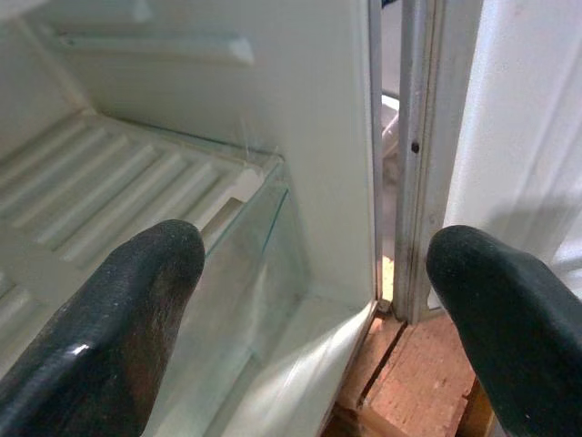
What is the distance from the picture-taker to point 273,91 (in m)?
0.263

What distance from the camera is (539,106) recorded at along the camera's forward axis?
20.3cm

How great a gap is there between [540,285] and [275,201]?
0.890ft

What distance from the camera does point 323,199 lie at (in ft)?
1.098

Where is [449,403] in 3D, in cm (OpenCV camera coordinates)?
(17.3, 20.8, 41.1)

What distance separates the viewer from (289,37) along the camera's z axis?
0.739 feet

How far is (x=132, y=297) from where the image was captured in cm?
6.3

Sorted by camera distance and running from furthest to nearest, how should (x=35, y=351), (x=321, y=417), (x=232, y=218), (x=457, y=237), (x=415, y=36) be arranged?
1. (x=321, y=417)
2. (x=232, y=218)
3. (x=415, y=36)
4. (x=457, y=237)
5. (x=35, y=351)

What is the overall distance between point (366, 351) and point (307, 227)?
0.615 ft

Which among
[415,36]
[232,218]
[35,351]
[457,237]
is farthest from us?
[232,218]

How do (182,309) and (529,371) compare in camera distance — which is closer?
(529,371)

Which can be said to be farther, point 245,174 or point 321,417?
point 321,417

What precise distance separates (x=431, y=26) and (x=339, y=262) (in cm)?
26.0

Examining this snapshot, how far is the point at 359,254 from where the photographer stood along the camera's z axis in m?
0.378

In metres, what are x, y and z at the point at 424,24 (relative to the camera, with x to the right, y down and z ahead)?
(0.068, -0.104, 0.194)

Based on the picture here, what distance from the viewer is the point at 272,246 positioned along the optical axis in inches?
14.13

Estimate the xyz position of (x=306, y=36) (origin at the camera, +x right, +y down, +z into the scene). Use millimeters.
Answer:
(7, -110, 221)

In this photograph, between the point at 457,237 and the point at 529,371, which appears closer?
the point at 529,371

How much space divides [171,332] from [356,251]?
0.308m

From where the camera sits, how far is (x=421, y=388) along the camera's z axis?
42.4cm

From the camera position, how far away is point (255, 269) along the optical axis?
13.71 inches

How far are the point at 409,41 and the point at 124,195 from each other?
0.234 metres

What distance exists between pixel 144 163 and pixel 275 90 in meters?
0.143
